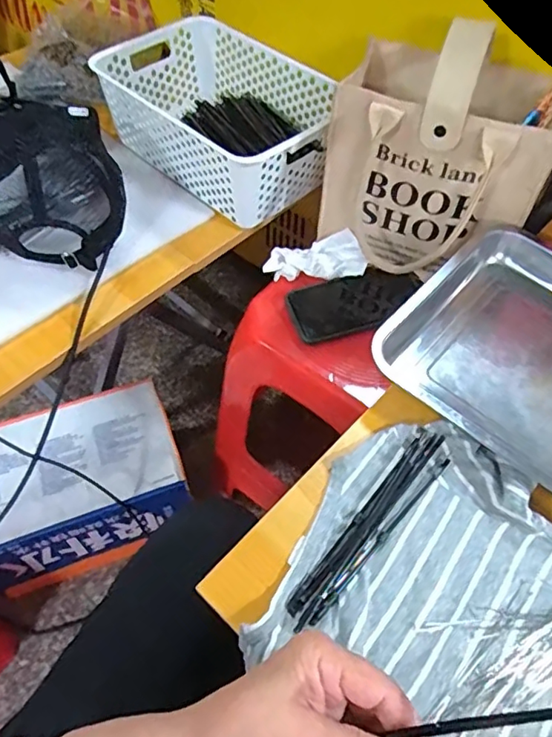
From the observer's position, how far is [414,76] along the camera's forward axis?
61.8cm

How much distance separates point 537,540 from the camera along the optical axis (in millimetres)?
430

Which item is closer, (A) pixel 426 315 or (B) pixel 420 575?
(B) pixel 420 575

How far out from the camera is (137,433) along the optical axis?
0.871 meters

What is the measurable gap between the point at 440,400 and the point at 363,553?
0.525 ft

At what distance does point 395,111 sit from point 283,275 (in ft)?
0.731

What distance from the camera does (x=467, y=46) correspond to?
1.684 ft

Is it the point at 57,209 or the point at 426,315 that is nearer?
the point at 426,315

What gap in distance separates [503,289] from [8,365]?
0.541 meters

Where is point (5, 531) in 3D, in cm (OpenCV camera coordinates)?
(-37.4, 22.5, 76.3)

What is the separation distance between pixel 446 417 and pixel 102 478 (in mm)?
544

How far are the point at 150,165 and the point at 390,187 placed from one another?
34.9cm

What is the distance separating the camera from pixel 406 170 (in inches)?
23.12

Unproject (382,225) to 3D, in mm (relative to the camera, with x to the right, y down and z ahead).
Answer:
(127, -170, 656)

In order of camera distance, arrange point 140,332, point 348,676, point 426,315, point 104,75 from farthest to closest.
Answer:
1. point 140,332
2. point 104,75
3. point 426,315
4. point 348,676

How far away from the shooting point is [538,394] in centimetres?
51.4

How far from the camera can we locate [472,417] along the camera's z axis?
493mm

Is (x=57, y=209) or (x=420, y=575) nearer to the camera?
(x=420, y=575)

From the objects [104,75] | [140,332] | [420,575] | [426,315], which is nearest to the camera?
[420,575]

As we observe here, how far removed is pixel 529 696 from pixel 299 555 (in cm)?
17.8

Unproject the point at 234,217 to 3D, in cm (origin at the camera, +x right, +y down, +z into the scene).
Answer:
(-5.2, -18.7, 68.4)

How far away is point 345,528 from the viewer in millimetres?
433

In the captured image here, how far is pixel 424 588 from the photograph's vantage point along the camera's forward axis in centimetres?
41.0
